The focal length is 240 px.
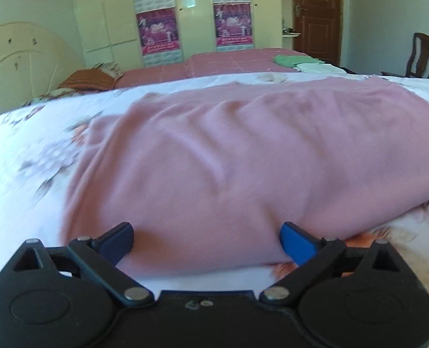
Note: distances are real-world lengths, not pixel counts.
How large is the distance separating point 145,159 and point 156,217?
0.072 metres

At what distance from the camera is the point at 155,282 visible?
14.0cm

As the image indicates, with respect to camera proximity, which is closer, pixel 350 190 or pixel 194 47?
pixel 350 190

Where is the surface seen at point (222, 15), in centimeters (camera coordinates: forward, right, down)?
(198.2, 9.3, -157.1)

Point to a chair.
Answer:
(424,56)

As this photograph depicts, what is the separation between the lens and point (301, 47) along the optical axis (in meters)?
2.687

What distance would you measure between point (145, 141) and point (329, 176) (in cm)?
17.9

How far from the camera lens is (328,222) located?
0.505ft

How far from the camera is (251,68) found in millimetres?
1332

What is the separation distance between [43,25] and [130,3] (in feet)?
3.041

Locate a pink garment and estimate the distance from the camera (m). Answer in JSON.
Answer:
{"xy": [246, 161], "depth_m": 0.199}

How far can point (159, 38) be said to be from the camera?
2.024m

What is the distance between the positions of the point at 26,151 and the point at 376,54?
3.388 metres

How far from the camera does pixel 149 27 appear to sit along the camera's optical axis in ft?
6.336

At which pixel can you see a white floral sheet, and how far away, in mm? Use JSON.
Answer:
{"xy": [13, 183], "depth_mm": 202}

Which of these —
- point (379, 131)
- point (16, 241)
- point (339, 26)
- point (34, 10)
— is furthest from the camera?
point (339, 26)

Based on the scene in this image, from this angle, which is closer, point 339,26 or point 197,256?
point 197,256

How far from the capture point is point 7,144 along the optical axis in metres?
0.267

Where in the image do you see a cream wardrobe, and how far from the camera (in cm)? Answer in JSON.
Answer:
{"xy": [182, 2], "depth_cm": 182.9}

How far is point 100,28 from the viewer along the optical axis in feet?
5.929

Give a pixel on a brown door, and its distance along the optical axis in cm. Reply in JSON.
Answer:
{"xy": [317, 5], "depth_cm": 231.5}

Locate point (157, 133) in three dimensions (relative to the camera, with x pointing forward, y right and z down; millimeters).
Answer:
(248, -61, -43)
